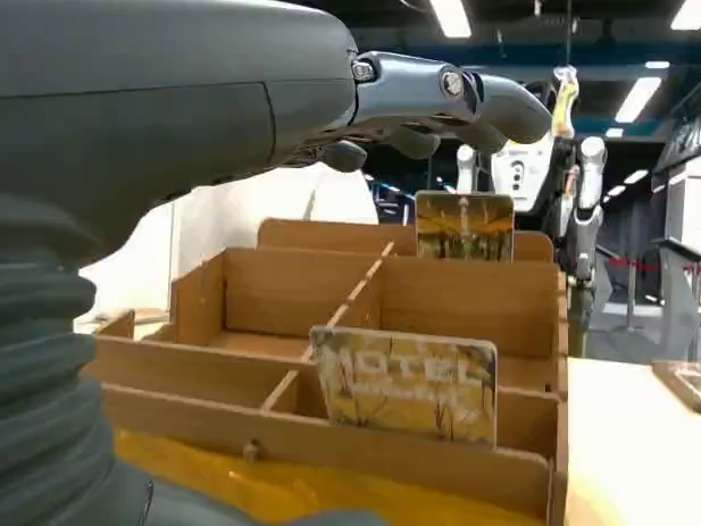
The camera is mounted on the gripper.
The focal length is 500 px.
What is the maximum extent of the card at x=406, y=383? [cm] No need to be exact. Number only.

5

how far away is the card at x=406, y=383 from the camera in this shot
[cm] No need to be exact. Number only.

14

